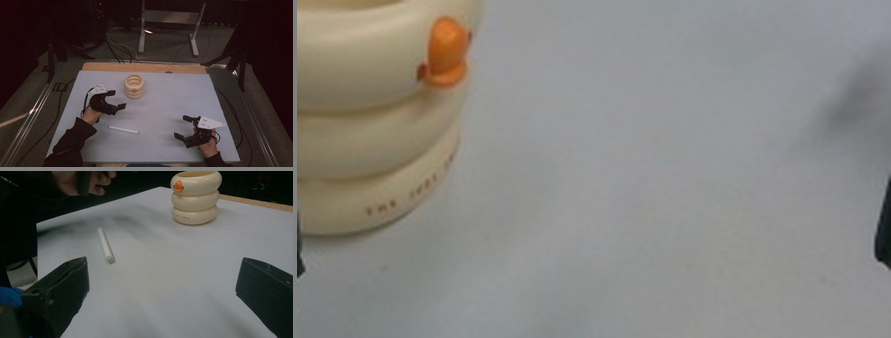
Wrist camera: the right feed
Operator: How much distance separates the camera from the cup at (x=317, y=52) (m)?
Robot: Estimated at 0.15 m.
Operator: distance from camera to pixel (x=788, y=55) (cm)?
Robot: Around 40 cm.
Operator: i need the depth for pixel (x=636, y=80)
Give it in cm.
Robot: Its depth is about 34 cm.
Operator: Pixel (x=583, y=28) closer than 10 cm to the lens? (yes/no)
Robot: No
